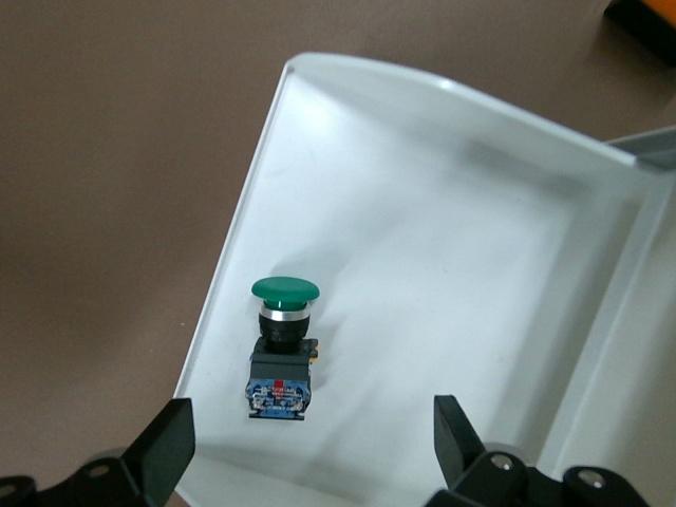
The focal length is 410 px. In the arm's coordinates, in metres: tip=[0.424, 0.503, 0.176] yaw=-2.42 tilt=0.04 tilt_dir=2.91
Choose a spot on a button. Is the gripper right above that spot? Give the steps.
Button: pixel (282, 342)
Going straight down, the gripper lands at: (318, 327)
Error right in the image: about -0.020 m
Error up in the image: about 0.000 m
Image right, in the arm's axes = (cos(yaw), sin(yaw)) = (cos(-2.42), sin(-2.42)) = (-0.751, -0.661)
Image up, in the arm's axes = (-sin(yaw), cos(yaw)) = (0.661, -0.751)
Move = error right * image right + error up * image up = -0.020 * (-0.751, -0.661) + 0.000 * (0.661, -0.751) = (0.015, 0.013) m
Target = tip + move = (0.424, 0.503) + (0.015, 0.013) = (0.439, 0.516) m
Length of the move = sqrt(0.015^2 + 0.013^2) = 0.01985 m
Lined up (within 0.02 m)? 0.01985 < 0.02, so yes
